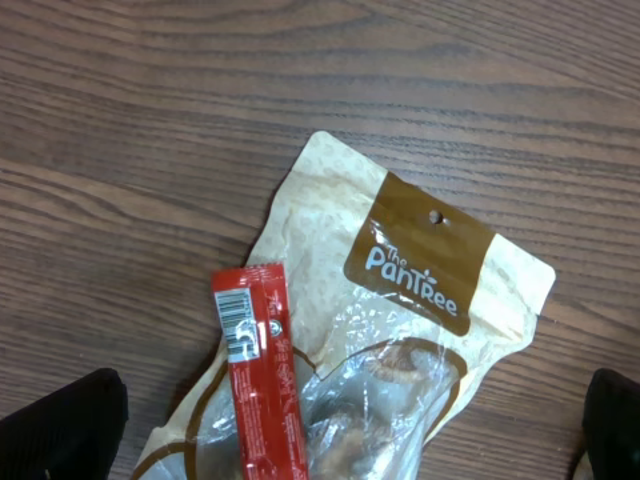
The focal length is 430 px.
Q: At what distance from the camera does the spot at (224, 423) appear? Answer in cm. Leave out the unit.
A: 20.0
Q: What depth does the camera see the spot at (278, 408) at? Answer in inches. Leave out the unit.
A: 7.7
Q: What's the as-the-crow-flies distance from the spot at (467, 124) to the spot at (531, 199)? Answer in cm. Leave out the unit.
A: 5.5
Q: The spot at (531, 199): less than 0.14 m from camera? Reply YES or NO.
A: NO.
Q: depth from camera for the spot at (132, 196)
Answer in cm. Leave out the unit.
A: 21.8
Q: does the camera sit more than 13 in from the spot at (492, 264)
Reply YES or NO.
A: NO.
